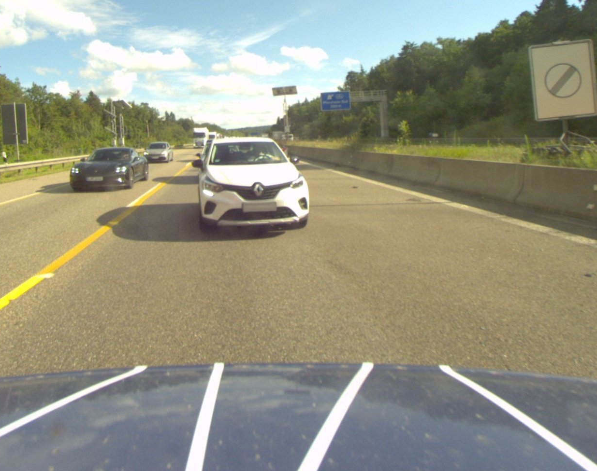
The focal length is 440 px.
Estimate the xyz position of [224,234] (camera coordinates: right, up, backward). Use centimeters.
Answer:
(-136, 4, -778)

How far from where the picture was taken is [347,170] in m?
21.1

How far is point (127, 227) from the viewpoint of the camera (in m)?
8.36

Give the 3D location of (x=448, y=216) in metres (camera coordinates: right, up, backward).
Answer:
(2.82, 0.46, -9.41)

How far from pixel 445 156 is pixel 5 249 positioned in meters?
11.8

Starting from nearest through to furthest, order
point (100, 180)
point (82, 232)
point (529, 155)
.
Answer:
1. point (82, 232)
2. point (529, 155)
3. point (100, 180)

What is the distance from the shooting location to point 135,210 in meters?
10.3

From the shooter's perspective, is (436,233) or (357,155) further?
(357,155)

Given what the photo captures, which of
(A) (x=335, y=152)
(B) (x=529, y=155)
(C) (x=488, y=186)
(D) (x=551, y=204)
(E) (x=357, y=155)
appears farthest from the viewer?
(A) (x=335, y=152)

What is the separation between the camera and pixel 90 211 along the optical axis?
1019 centimetres

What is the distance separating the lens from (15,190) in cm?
1427

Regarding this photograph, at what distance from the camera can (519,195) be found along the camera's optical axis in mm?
10107

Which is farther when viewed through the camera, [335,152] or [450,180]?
[335,152]

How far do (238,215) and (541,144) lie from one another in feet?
135

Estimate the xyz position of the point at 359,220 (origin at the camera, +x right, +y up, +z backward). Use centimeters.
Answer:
(109, 35, -905)

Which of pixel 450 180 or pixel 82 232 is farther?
pixel 450 180

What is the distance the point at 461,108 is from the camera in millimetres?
58236

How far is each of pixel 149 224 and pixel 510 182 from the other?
7.76 metres

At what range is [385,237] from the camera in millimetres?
7653

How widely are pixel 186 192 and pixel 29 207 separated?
465 centimetres

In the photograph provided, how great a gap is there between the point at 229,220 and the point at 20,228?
4746 millimetres

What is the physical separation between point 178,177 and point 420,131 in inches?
2047

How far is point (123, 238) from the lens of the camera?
293 inches
